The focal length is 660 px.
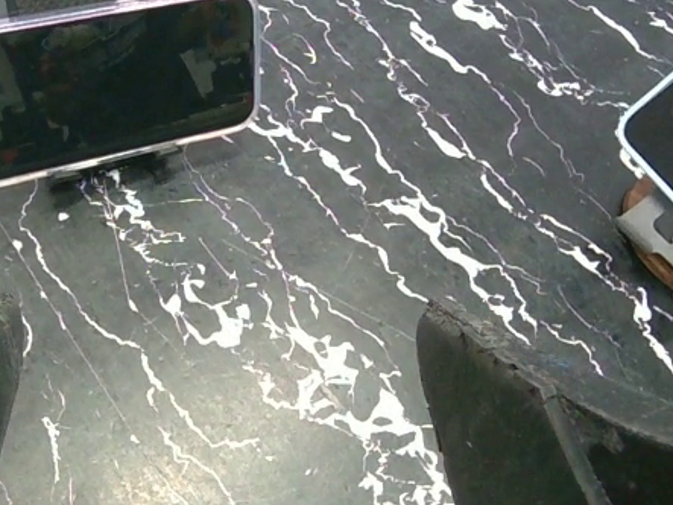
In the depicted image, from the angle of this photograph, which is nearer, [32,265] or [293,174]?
[32,265]

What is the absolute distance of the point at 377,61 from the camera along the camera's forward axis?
17.00 inches

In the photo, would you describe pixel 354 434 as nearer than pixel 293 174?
Yes

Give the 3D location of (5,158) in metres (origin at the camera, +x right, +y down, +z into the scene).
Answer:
(-0.154, -0.044, 0.285)

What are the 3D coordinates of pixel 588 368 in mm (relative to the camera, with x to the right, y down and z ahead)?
(125, 58, 357)

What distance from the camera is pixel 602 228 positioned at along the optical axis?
408mm

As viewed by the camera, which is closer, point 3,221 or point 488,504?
point 488,504

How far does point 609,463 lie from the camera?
0.267ft

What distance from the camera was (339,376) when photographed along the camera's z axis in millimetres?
317

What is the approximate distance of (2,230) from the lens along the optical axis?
30.5 cm

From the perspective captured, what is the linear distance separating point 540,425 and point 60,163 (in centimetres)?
26.8

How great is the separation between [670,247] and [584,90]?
133 millimetres

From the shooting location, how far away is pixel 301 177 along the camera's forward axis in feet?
1.212

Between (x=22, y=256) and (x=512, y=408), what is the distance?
26.6 centimetres

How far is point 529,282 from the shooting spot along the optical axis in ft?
1.230

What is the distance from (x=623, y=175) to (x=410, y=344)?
0.194 metres

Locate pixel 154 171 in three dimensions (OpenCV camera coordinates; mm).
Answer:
(-99, -44, 346)

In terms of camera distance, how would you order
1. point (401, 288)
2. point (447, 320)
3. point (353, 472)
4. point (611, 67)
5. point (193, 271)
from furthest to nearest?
point (611, 67), point (401, 288), point (193, 271), point (353, 472), point (447, 320)

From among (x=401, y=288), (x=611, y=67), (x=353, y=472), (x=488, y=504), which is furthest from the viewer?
(x=611, y=67)

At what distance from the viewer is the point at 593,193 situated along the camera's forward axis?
0.420 m

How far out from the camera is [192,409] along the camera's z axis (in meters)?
0.289

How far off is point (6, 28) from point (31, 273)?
0.372ft

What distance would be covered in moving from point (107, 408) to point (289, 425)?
0.268ft
